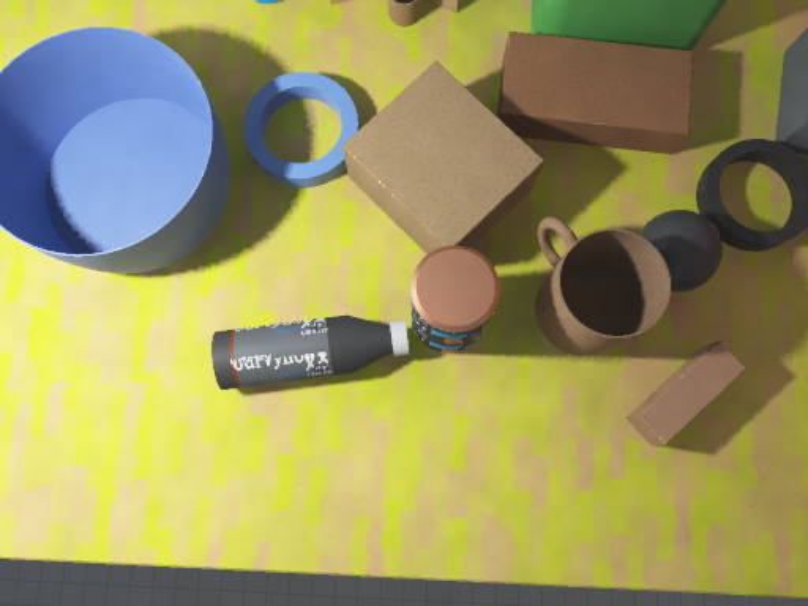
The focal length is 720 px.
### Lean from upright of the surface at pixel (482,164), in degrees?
90

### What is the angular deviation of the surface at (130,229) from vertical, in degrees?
90

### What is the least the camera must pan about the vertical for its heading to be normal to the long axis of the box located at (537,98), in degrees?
7

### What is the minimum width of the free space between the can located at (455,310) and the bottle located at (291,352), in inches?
0.2

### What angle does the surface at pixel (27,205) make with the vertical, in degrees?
10

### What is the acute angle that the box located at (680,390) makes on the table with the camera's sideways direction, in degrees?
41

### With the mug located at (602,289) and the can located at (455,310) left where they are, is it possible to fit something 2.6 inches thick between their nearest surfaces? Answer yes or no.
no

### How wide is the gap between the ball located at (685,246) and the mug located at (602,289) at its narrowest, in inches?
0.4

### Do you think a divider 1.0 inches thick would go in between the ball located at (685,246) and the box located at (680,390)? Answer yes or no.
yes

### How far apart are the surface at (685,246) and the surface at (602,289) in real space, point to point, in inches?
3.4

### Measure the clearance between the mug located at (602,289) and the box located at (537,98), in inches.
3.9

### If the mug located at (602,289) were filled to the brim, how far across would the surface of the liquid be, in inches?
3.2

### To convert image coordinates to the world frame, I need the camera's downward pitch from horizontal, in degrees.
78

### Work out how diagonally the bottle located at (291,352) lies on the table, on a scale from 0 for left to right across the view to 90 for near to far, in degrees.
7

